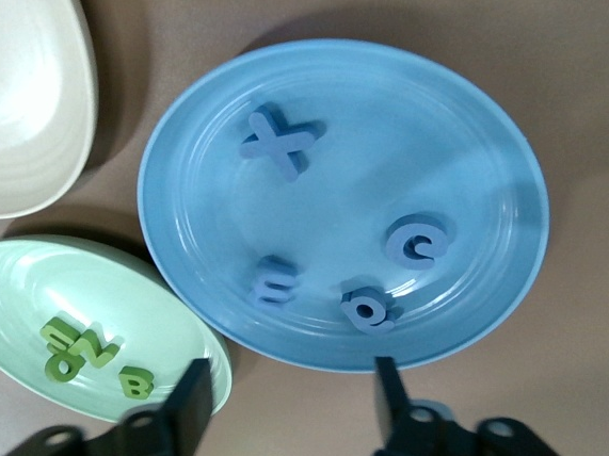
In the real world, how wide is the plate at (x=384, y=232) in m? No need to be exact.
0.19 meters
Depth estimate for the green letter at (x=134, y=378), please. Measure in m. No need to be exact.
0.33 meters
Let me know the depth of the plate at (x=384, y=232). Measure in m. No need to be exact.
0.22 meters
